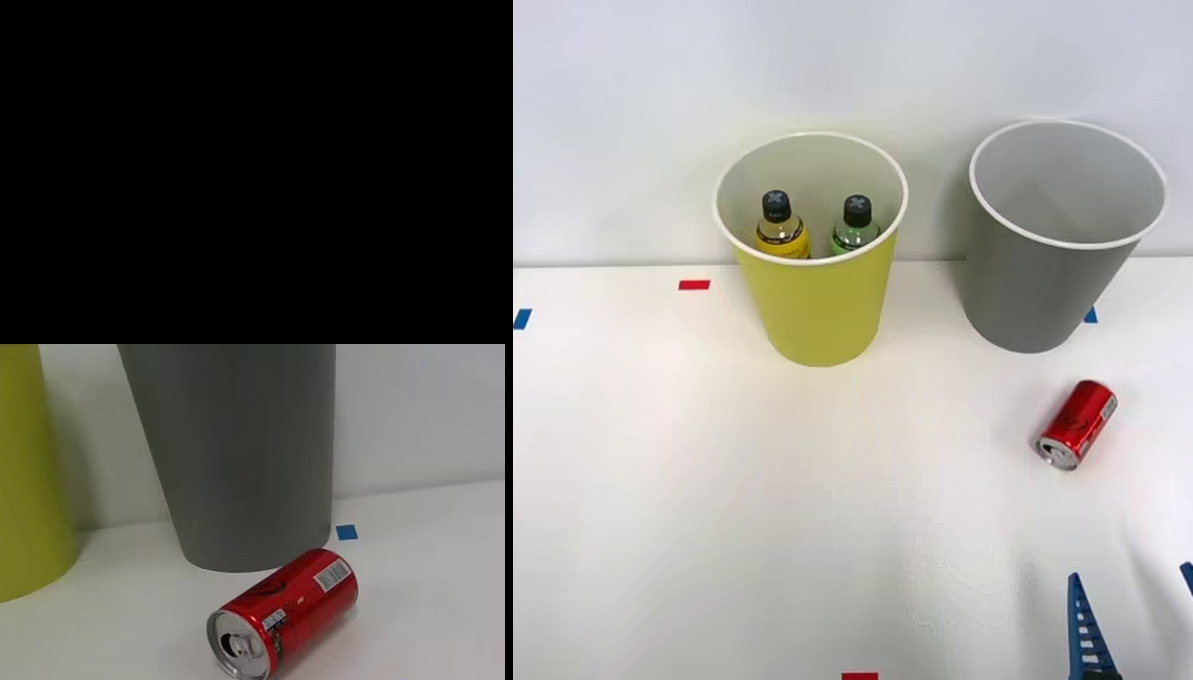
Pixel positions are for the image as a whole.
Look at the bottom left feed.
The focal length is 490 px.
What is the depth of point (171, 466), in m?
0.425
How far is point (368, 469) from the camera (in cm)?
57.4
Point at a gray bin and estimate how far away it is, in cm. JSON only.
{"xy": [235, 437], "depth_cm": 38.5}
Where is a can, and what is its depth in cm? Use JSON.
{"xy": [283, 615], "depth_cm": 29.7}
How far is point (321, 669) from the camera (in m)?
0.313
